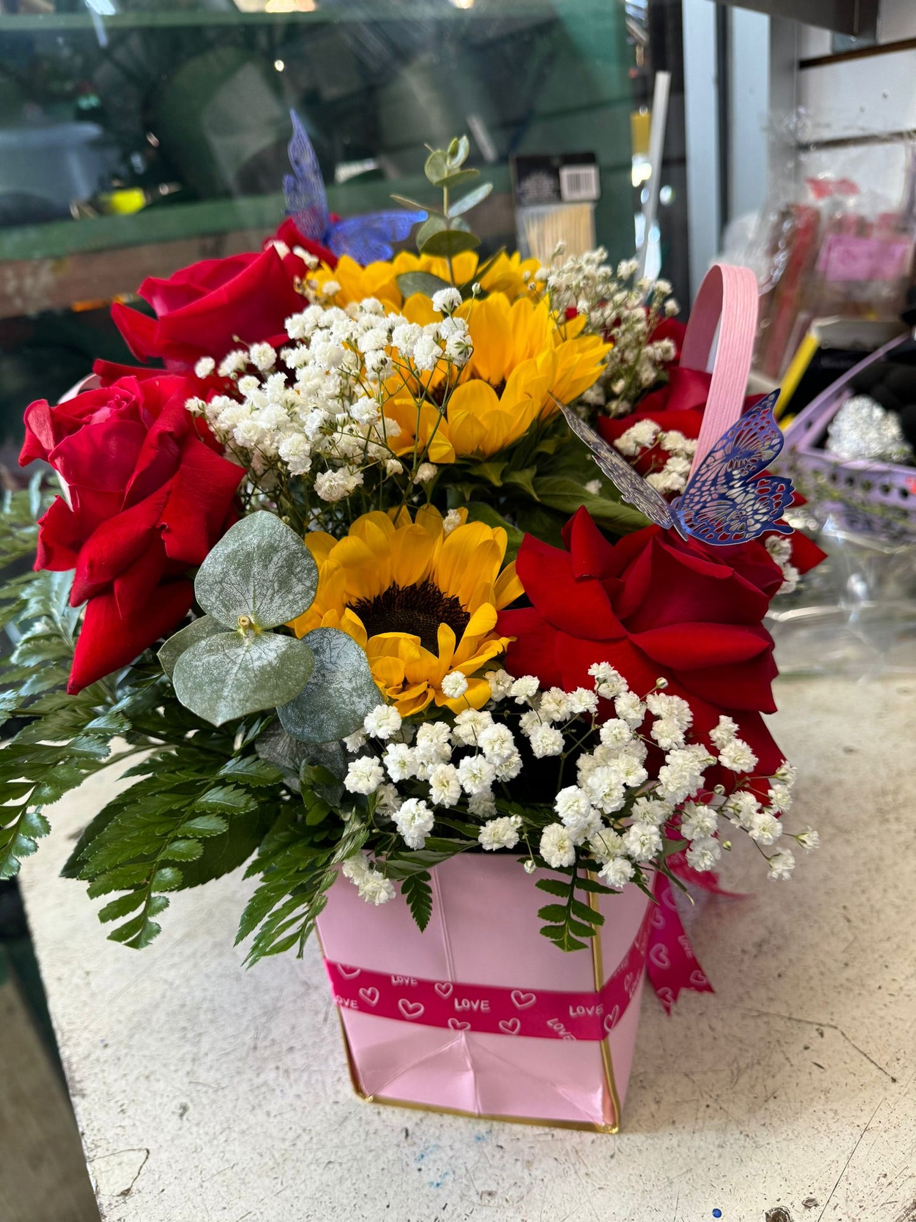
Input: What's the overall length of the red rose at column 130, row 511 (m)?
Output: 0.101
Input: What's the overall length of the yellow sunflower at column 386, row 275 (m)?
Output: 0.100
Input: What's the overall length of the butterfly wing cutout at column 738, row 484 (m)?
Output: 0.057
Input: Would a 0.078 m slot accommodate the pink gift box at column 483, row 959 widthwise? (yes/no)
Output: No
Input: Can you tell how far the pink ribbon with hearts at column 541, row 1004 is from the camera (m)?
Output: 0.445
Input: Which is nearest the camera out of the pink gift box at column 483, row 959 and the yellow sunflower at column 386, row 275?
Output: pink gift box
